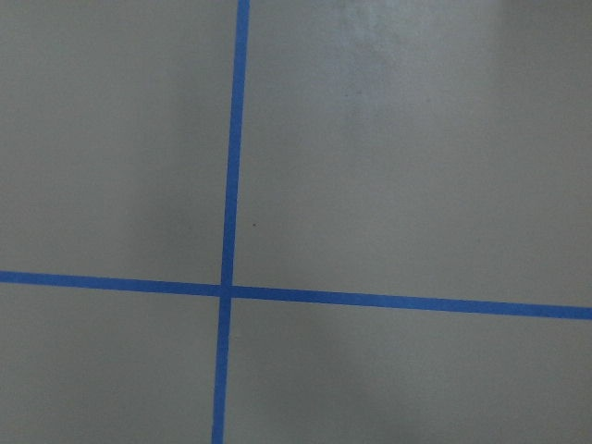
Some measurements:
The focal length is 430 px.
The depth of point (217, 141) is 35.6 cm.
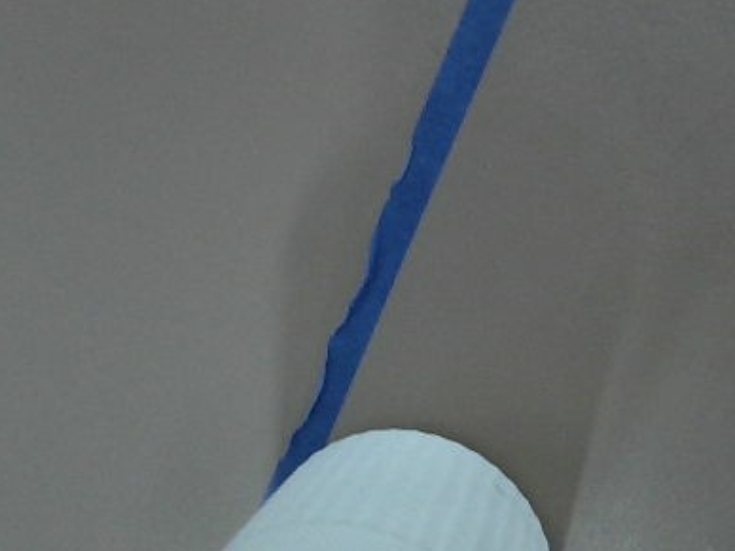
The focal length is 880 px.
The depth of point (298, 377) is 23.1 cm.
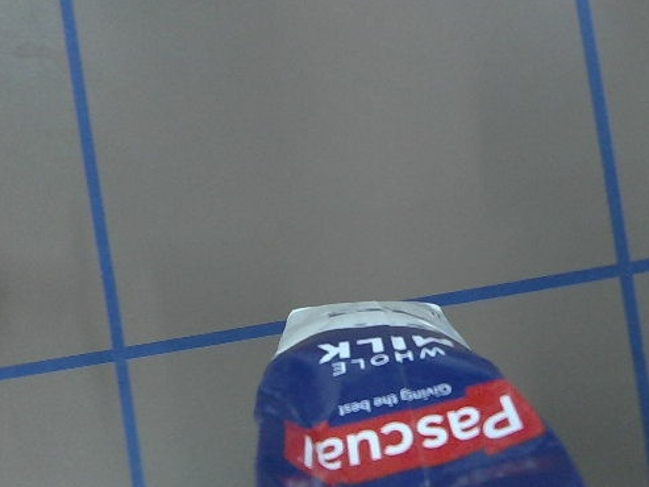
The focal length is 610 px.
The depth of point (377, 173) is 47.7 cm.
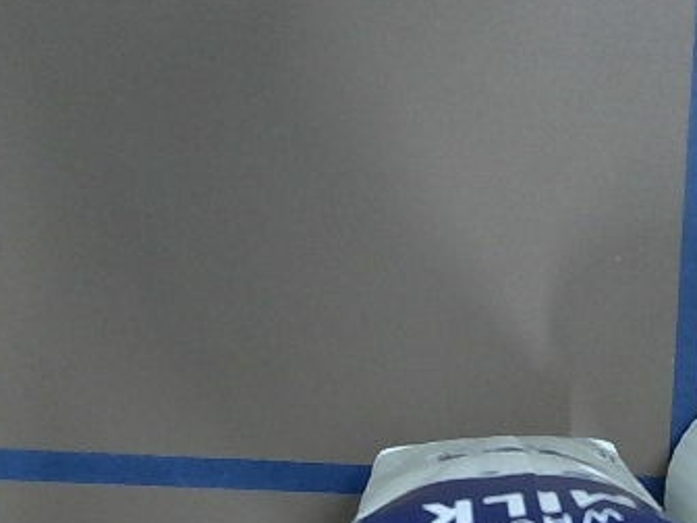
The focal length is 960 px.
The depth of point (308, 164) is 31.1 cm.
